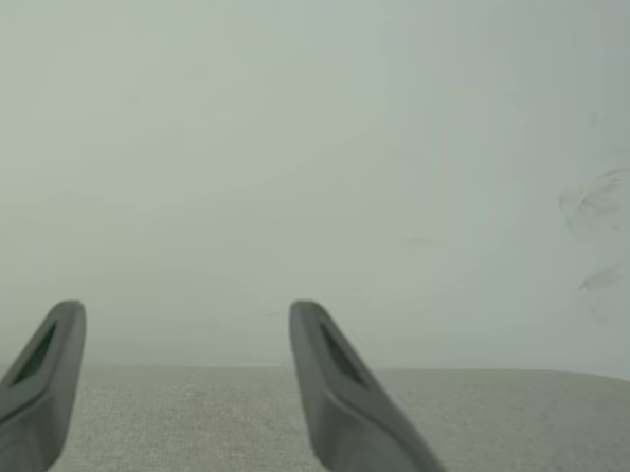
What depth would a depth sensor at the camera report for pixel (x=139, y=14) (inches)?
Depth: 20.8 inches.
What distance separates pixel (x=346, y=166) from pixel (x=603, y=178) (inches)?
Best guess: 10.5 inches.
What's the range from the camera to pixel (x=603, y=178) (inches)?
Pixel (x=603, y=178) sits about 25.0 inches away.
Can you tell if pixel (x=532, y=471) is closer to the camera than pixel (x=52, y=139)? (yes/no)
yes
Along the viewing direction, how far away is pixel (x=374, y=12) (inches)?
It's about 22.2 inches away.
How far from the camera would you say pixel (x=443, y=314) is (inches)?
I'd say 25.5 inches.
